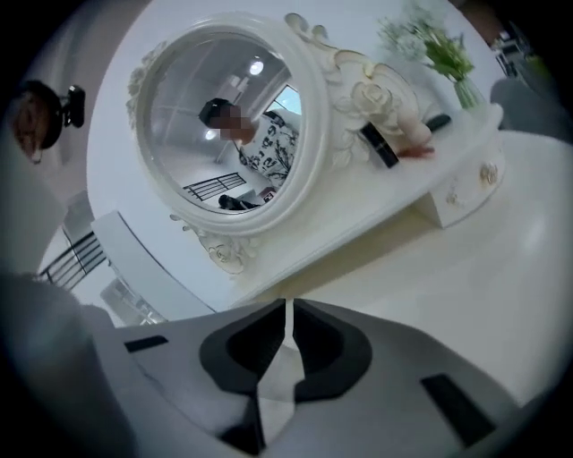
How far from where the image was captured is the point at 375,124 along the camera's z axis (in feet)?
0.508

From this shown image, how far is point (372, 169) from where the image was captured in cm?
21.5

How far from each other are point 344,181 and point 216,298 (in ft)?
2.822

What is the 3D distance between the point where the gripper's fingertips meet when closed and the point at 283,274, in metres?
0.115

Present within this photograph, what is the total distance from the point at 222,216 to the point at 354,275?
0.337 meters

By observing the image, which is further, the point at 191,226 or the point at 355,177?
the point at 191,226

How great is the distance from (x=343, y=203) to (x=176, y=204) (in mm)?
457

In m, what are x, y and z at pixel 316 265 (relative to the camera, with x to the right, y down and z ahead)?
(0.070, 0.085, 0.322)

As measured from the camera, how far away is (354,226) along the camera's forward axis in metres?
0.157

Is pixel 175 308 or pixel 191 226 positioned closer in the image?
pixel 191 226

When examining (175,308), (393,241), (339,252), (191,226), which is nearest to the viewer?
(393,241)

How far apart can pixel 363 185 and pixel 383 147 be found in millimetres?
78

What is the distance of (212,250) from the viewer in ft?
1.305

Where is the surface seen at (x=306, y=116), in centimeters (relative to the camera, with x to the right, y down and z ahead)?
(3.3, -19.7, 19.3)

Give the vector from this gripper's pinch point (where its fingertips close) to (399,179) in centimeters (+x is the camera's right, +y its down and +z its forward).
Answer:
(15.4, -12.0, 3.6)

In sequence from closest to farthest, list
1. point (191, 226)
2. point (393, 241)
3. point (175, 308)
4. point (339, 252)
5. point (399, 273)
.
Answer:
point (399, 273) < point (393, 241) < point (339, 252) < point (191, 226) < point (175, 308)

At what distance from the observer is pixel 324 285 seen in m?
0.255

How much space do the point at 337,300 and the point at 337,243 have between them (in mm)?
110

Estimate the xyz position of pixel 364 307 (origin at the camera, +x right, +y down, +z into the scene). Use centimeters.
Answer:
(10.8, 10.8, 16.0)

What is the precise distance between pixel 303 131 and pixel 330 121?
49mm

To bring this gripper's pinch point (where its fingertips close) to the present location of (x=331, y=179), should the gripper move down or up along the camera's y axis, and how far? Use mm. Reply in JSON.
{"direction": "up", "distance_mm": 149}

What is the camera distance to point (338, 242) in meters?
0.169

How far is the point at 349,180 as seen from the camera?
23.5cm

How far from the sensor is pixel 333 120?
18.5cm

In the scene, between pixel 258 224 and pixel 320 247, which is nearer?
pixel 320 247

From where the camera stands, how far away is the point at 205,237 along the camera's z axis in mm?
381

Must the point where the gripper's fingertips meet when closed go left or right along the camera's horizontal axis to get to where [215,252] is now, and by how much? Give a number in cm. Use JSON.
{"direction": "left", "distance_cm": 22.2}
